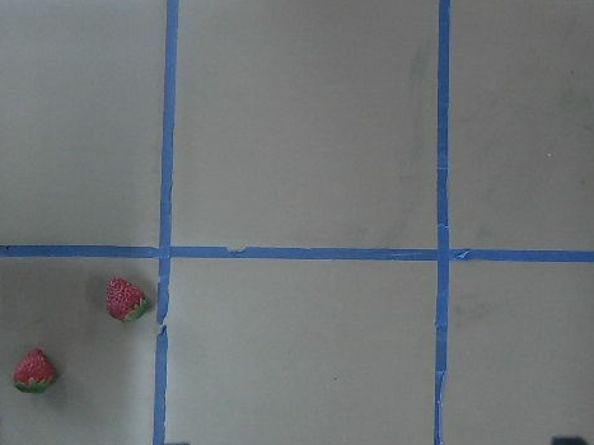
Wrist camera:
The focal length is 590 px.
1. Say the depth of the point at (514, 107).
521 millimeters.
2. Is the point at (270, 40) less than 200 millimeters out from the lens? True or false?
False.
3. Please tell me the depth of the point at (3, 46) as seen from the camera.
540 millimeters.
